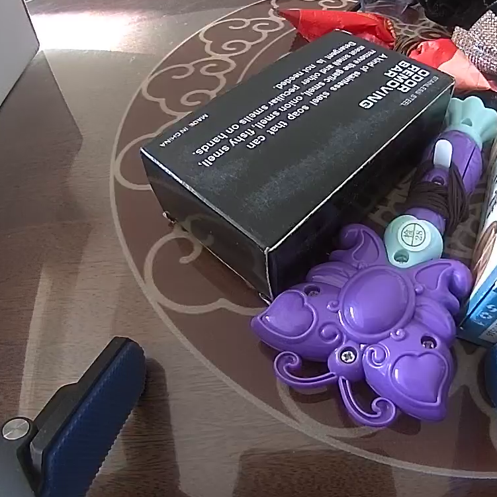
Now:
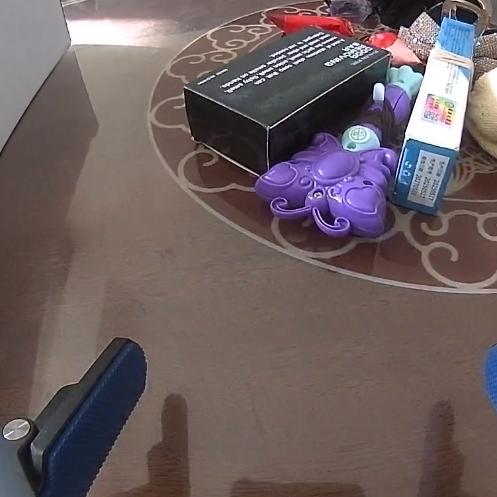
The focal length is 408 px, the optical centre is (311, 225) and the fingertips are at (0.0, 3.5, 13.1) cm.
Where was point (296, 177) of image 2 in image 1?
[315, 323]
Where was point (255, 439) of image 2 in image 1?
out of view
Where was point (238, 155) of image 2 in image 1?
[229, 254]
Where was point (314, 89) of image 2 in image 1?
[343, 158]
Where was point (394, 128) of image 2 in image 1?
[463, 211]
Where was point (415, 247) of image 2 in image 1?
[483, 410]
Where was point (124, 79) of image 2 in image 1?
[93, 98]
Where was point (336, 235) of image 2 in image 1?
[375, 424]
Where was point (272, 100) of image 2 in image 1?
[274, 185]
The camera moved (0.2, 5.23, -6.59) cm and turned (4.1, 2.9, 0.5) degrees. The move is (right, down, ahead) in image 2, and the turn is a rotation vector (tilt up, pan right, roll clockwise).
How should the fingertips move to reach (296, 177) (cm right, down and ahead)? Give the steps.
In image 1: (315, 323)
Lens distortion: small
Without the rotation = (315, 323) rotated by (-4.1, -2.9, -0.5) degrees = (295, 355)
Parallax in y = 355 − 177 = 178 px
Pixels from centre = 355 − 225 = 130 px
Depth = (focal length × move down − pixels from centre × move ahead) ÷ parallax = (408 × 5.23 − 130 × (-6.59)) ÷ 178 = (2133.84 − (-856.7)) ÷ 178 = 2990.54 ÷ 178 = 16.8 cm
Right of the camera = (x − centre x) × depth ÷ focal length = (296 − 311) × 16.8 ÷ 408 = -0.6 cm
Down from the camera = (y − centre y) × depth ÷ focal length = (177 − 225) × 16.8 ÷ 408 = -2.0 cm
Offset = (right, down, depth) − fingertips = (-0.6, -2.0, 16.8) − (0.0, 3.5, 13.1) = (-0.6, -5.5, 3.7) cm
Between the fingers? no
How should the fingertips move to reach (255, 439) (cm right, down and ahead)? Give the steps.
In image 1: out of view, so can't triangulate
Depth by eye ≈ 11.7 cm
Right of the camera ≈ -1.8 cm
Down from the camera ≈ 6.8 cm
Offset = (right, down, depth) − fingertips = (-1.8, 6.8, 11.7) − (0.0, 3.5, 13.1) = (-1.8, 3.3, -1.4) cm
Between the fingers? no
